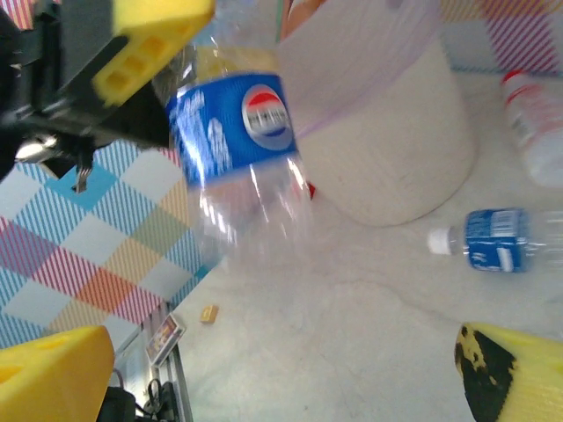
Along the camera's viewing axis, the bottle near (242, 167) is 15.2cm out.
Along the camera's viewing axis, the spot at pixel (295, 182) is 16.3cm out.
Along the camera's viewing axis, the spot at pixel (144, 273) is 74.4cm out.
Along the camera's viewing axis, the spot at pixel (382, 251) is 47.7cm out.
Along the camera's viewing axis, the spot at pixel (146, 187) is 66.8cm out.
